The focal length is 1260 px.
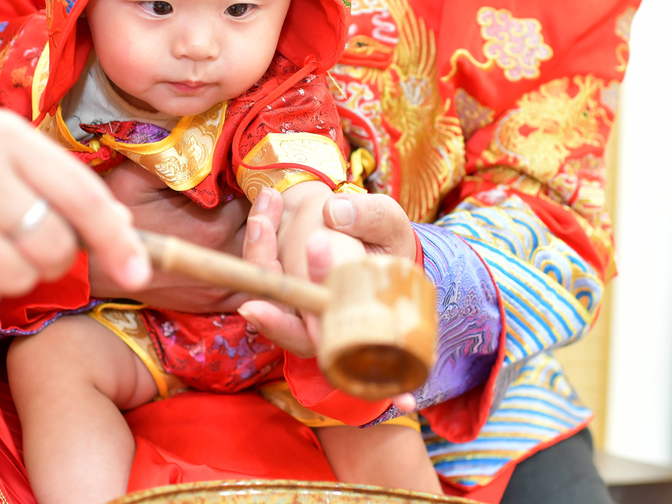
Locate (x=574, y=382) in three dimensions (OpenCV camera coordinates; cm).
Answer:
(53, 29, 281)

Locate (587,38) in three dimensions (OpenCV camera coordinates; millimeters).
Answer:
(257, -219, 1284)

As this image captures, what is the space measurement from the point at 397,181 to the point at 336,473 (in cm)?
30

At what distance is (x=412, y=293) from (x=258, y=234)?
1.08 ft

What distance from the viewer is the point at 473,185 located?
4.08ft

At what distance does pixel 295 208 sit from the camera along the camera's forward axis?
0.92 meters

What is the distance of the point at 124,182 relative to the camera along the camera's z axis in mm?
1064

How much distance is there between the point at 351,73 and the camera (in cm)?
118

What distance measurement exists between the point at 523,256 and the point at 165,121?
13.7 inches

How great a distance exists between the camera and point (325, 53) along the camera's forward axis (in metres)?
1.04

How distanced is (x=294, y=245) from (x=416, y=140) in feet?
1.34

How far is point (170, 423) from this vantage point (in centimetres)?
107

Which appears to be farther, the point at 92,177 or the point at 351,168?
the point at 351,168

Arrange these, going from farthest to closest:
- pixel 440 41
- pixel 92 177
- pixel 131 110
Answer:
1. pixel 440 41
2. pixel 131 110
3. pixel 92 177

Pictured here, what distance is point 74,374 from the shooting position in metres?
1.01

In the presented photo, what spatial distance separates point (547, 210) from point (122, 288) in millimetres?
466

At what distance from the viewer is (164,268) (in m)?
0.54

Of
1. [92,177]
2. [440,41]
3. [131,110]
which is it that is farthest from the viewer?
[440,41]

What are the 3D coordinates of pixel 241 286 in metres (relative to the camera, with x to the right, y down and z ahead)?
(-0.04, 0.01, 0.52)

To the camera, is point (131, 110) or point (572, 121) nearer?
point (131, 110)

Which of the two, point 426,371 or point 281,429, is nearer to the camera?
point 426,371

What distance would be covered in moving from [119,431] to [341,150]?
296mm

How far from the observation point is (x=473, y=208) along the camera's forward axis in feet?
3.87
